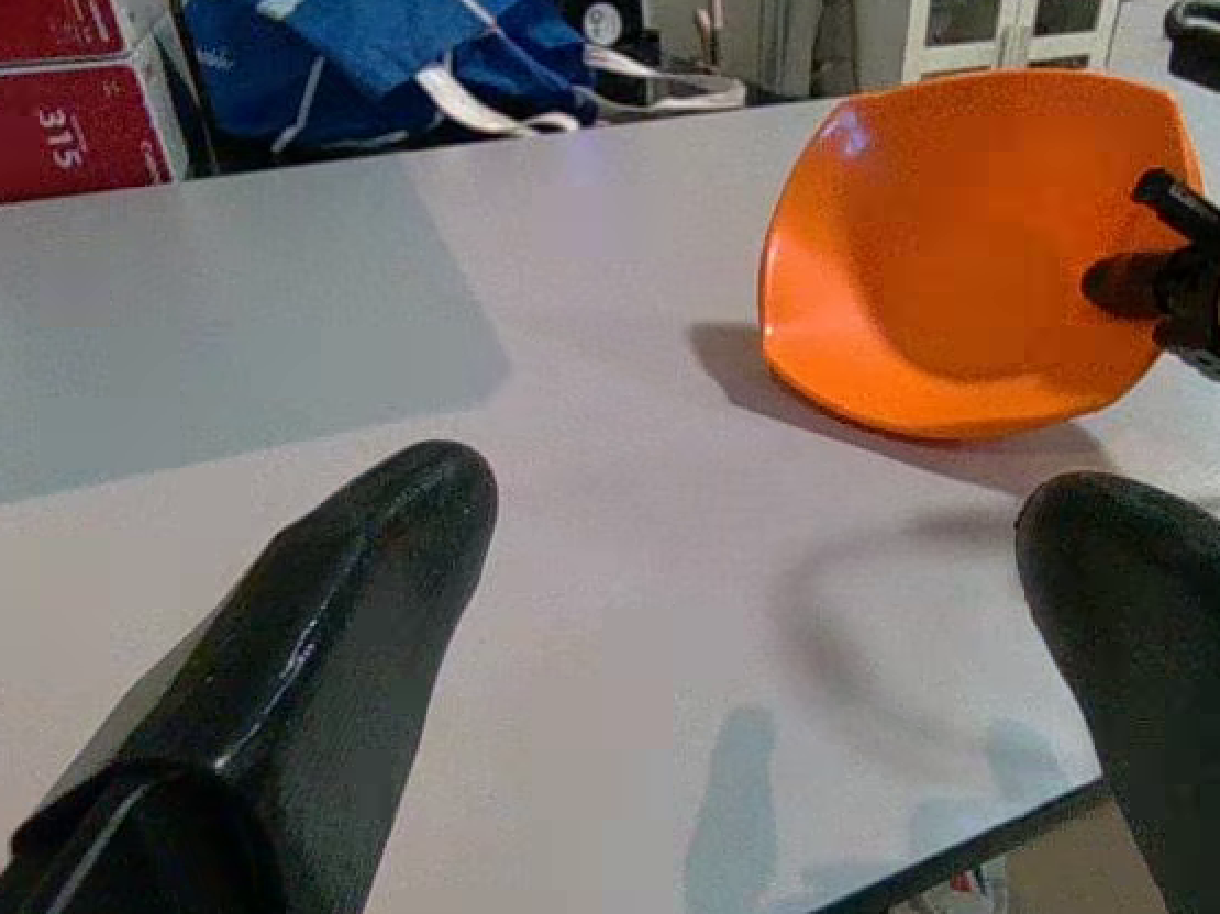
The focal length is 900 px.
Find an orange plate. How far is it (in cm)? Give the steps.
Position in the image: (880, 313)
Edge pixels: (763, 254), (1113, 254)
Size in pixels = 1113 − 763 = 350 px
Real size ≈ 16.1 cm
Depth = focal length × real size ÷ size in pixels = 900 × 16.1 ÷ 350 = 41.4 cm
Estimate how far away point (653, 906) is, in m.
0.210
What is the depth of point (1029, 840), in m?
0.244
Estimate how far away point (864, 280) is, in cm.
45.8
